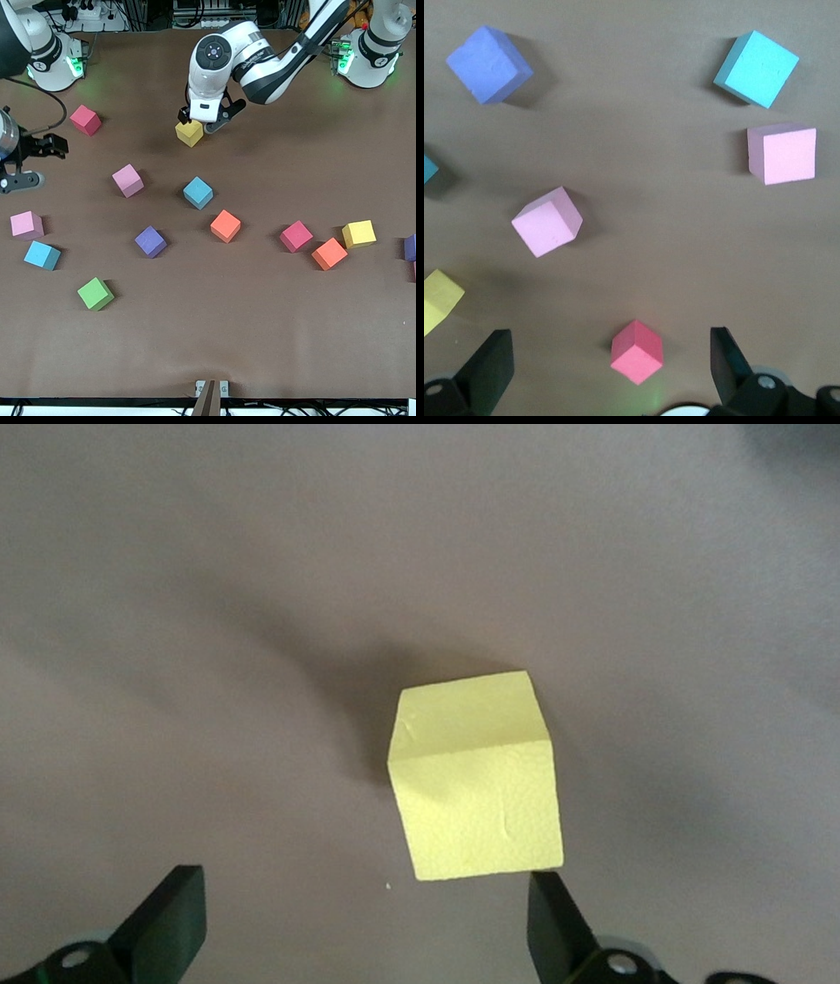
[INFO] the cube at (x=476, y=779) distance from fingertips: 5.7 centimetres.
